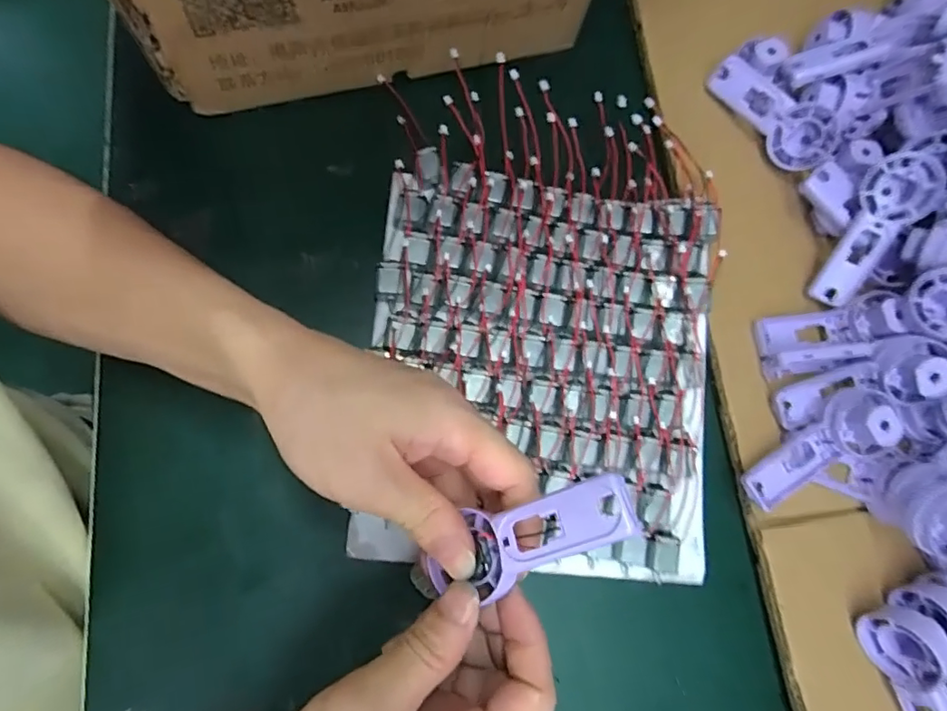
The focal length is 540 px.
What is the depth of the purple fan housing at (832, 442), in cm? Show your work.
Endpoints: (743, 485), (898, 405)
Real size ≈ 10.0 cm
Size in pixels = sqrt((898 - 743)^2 + (485 - 405)^2) = 174 px
Depth = focal length * real size / size in pixels = 540 * 10.0 / 174 = 31.0 cm
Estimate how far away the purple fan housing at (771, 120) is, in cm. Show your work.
Endpoints: (715, 69), (824, 162)
Real size ≈ 9.8 cm
Size in pixels = sqrt((824 - 715)^2 + (162 - 69)^2) = 143 px
Depth = focal length * real size / size in pixels = 540 * 9.8 / 143 = 37.0 cm
